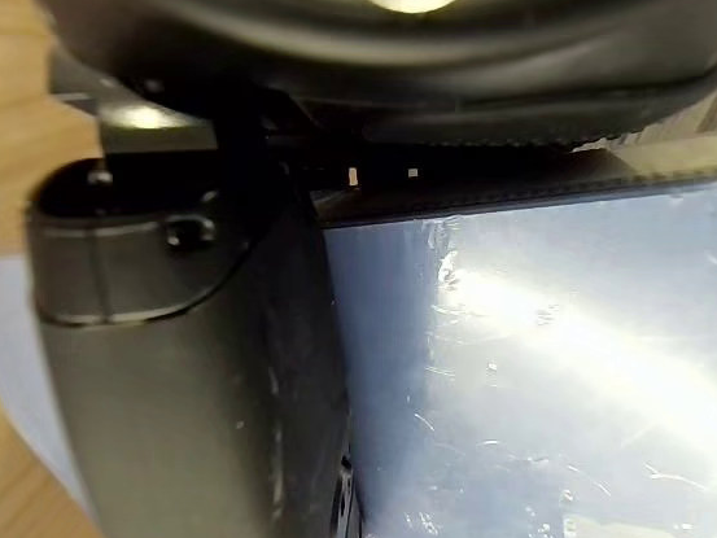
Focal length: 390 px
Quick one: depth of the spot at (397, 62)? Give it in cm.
4 centimetres
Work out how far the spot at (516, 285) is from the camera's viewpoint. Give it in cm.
7 centimetres
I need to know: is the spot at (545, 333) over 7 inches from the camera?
no
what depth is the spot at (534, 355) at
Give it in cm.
7 centimetres
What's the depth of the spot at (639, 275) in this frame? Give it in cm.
6 centimetres
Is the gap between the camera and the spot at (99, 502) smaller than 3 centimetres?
no
